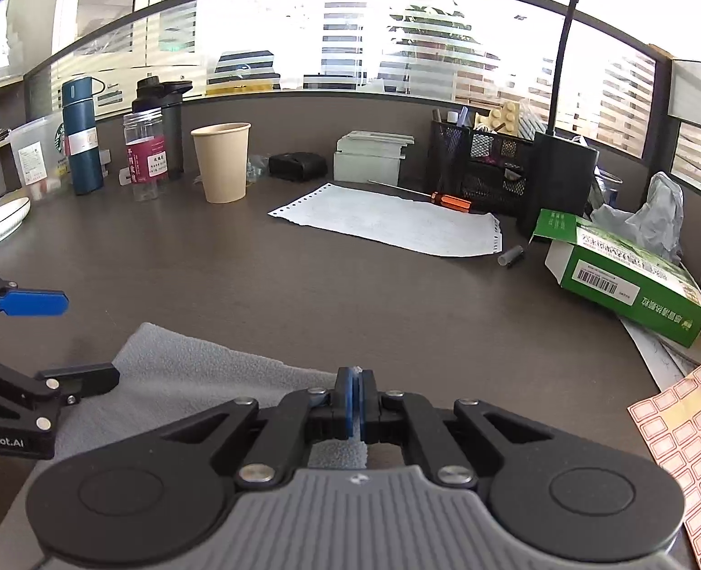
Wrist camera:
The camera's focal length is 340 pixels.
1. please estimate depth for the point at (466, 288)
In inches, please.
That's 10.0 in.
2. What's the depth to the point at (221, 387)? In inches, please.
Maybe 6.4 in.
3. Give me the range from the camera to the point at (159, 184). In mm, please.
Roughly 419 mm from the viewpoint.
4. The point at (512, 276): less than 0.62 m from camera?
Yes.
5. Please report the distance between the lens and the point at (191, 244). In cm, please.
It's roughly 30.2 cm from the lens.
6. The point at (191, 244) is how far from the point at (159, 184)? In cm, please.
Somewhere around 20.0 cm.
